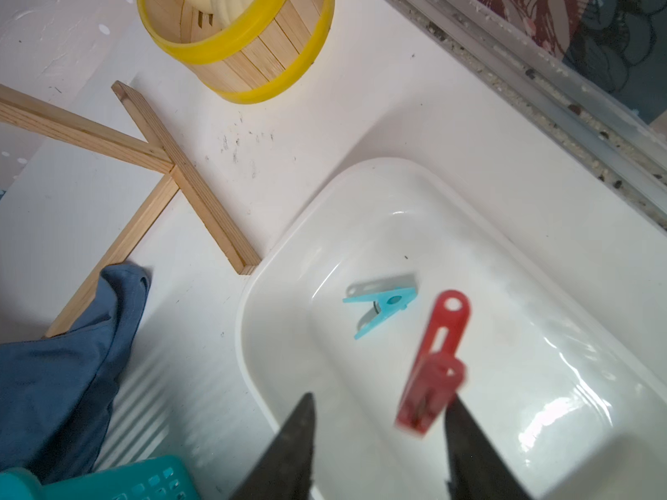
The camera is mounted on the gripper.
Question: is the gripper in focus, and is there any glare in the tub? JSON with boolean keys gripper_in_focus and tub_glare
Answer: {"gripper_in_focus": false, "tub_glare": true}

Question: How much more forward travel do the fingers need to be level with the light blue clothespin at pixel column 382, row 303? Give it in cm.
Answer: About 11 cm.

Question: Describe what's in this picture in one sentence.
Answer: A wrist-camera view of a white tub holding a light blue clothespin, with a blurry red object near the gripper tips, and a wooden frame, dark blue cloth and yellow-rimmed wooden container around it.

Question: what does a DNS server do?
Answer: It translates domain names into IP addresses so computers can find each other.

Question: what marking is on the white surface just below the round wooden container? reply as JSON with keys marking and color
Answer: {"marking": "small smudges or scuffs", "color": "dark grey"}

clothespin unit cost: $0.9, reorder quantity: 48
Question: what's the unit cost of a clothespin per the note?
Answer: $0.9 each

